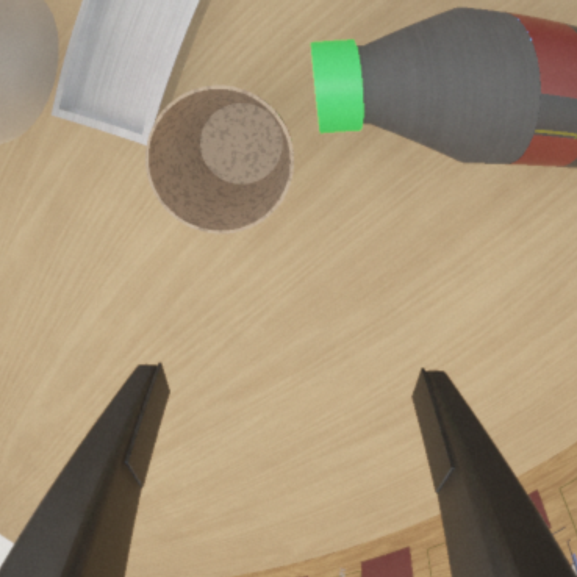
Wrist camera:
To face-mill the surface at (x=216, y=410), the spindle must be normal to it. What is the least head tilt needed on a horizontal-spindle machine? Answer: 90 degrees
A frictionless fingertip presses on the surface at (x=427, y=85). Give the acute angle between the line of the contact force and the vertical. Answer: 24 degrees
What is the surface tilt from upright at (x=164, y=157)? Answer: 7 degrees
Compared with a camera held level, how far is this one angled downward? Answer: 60 degrees
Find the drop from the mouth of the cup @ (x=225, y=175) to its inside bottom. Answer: 0.04 meters
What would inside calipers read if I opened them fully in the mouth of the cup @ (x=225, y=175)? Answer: 0.04 meters
